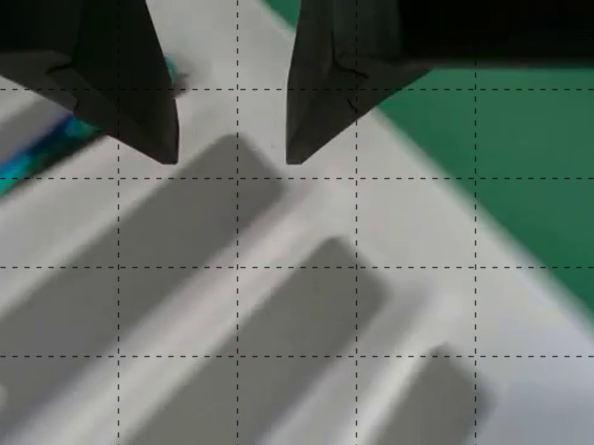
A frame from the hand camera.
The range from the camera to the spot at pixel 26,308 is 120 millimeters.
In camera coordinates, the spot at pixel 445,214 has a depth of 177 millimeters.
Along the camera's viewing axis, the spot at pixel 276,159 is 162 millimeters out.
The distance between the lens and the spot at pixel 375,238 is 164 millimeters.
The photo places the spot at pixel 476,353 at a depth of 162 millimeters.
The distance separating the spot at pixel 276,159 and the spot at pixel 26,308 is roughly 102 millimeters.
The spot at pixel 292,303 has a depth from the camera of 146 millimeters.
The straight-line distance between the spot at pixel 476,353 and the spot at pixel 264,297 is 88 millimeters.
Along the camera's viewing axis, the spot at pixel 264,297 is 144 millimeters out.
